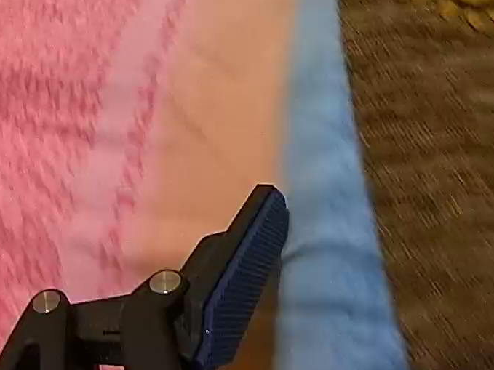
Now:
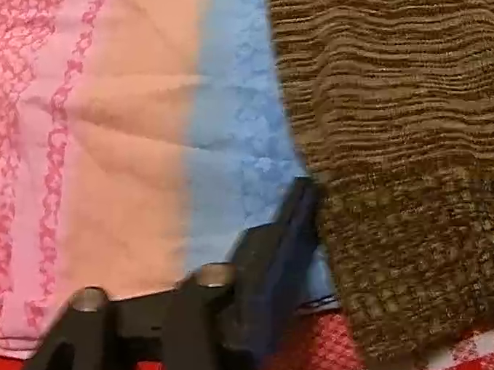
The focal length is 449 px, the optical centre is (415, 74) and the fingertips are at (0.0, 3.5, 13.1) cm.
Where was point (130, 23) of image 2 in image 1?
[188, 150]
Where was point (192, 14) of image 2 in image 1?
[266, 147]
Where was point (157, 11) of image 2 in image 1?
[221, 137]
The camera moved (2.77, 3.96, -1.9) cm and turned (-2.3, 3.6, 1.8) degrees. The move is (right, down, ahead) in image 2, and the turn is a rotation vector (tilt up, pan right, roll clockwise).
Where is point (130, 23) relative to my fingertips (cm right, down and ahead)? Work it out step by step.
Match in image 1: (188, 150)
Lens distortion: too large to triangulate
Depth: about 13.9 cm
Right of the camera: about -10.4 cm
Down from the camera: about -1.9 cm
Offset = (right, down, depth) - fingertips = (-10.4, -1.9, 13.9) - (0.0, 3.5, 13.1) = (-10.4, -5.4, 0.8) cm
Is that point where the fingertips would close? no
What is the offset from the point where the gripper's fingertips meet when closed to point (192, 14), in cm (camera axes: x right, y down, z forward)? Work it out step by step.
Match in image 1: (266, 147)
Lens distortion: too large to triangulate
Depth: about 14.5 cm
Right of the camera: about -8.0 cm
Down from the camera: about -2.1 cm
Offset = (right, down, depth) - fingertips = (-8.0, -2.1, 14.5) - (0.0, 3.5, 13.1) = (-8.0, -5.6, 1.4) cm
Is that point where the fingertips would close? no
